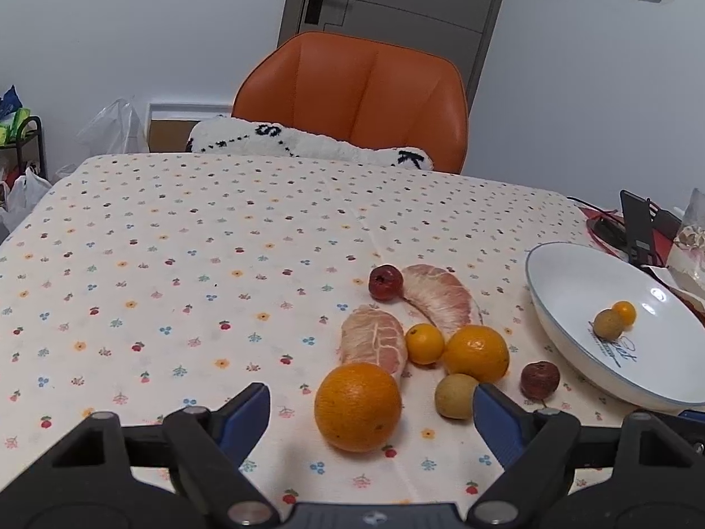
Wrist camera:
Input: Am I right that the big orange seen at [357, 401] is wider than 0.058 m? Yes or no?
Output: no
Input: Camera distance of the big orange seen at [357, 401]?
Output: Around 18 cm.
